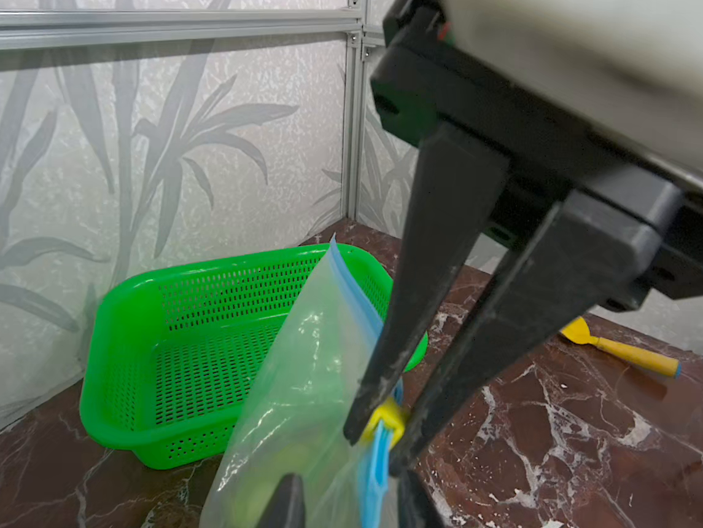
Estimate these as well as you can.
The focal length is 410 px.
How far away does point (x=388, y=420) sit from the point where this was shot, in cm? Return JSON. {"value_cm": 10.8}
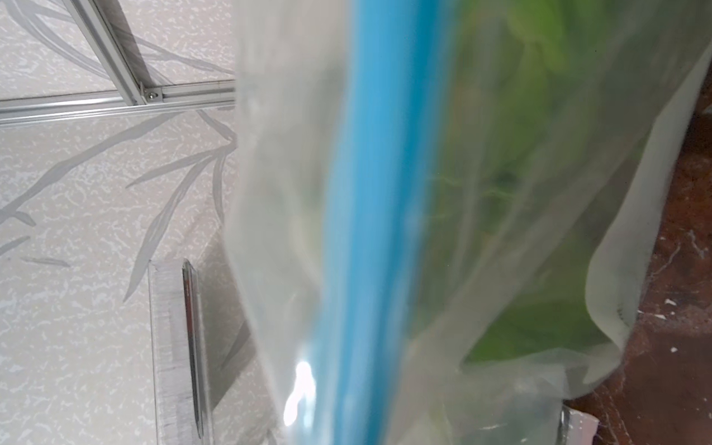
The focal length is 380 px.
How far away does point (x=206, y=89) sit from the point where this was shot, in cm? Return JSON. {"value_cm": 70.5}
